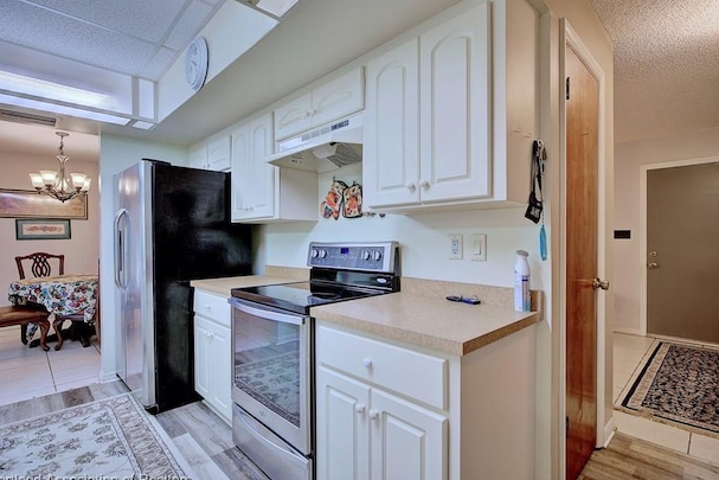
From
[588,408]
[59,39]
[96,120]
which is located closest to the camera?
[588,408]

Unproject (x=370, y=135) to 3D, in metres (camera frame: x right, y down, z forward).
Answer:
(0.05, -0.51, 1.72)

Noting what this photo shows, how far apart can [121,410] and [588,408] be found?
2941 millimetres

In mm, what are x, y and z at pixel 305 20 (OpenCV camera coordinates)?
(-240, -962, 1555)

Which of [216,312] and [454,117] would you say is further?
[216,312]

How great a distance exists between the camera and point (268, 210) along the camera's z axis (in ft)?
7.96

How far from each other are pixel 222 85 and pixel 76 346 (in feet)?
12.0

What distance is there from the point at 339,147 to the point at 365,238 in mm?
572

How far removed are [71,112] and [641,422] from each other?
4455 mm

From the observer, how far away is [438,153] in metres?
1.46

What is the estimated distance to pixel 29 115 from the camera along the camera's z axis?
8.49ft

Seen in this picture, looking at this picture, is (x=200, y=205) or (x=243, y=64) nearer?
(x=243, y=64)

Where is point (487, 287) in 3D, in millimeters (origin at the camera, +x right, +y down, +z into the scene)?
(590, 219, 1644)

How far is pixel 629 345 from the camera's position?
3941 millimetres

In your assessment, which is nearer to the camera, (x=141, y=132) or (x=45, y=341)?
(x=141, y=132)

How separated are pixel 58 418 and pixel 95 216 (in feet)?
13.8

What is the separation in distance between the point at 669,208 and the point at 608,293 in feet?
9.67

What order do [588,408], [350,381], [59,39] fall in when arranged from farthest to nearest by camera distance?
[59,39] → [588,408] → [350,381]

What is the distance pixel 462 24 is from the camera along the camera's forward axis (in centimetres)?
139

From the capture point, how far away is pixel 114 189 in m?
2.96

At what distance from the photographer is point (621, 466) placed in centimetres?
187

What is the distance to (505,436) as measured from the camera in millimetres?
1309

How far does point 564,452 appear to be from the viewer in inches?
62.3
